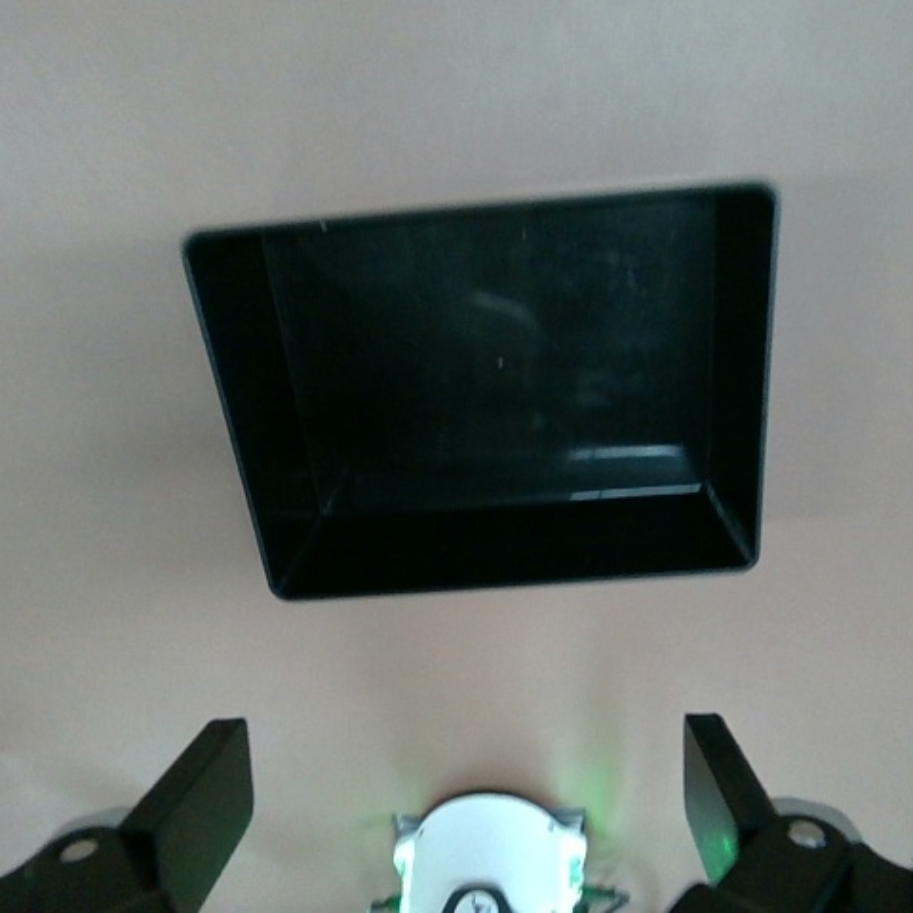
How far must the fingertips go to be at the box at pixel (495, 543)?
36.2 centimetres
